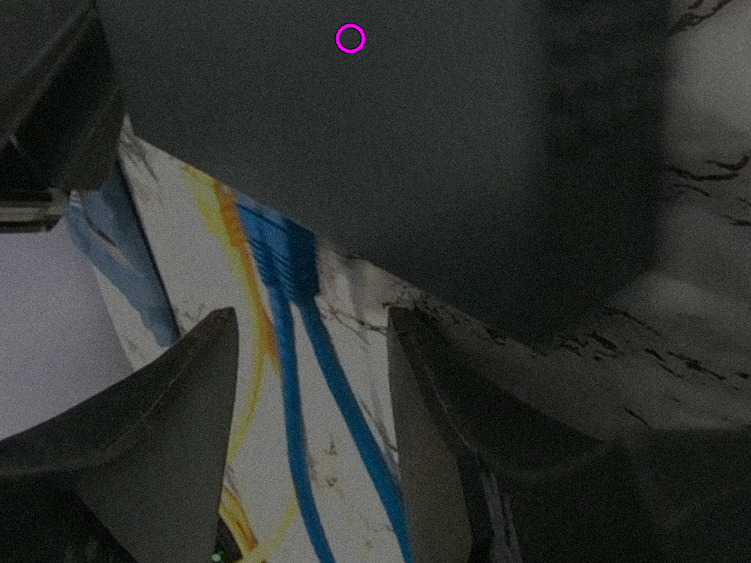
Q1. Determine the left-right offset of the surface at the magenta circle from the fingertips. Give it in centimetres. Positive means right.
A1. 0.8

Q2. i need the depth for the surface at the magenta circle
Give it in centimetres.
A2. 8.6

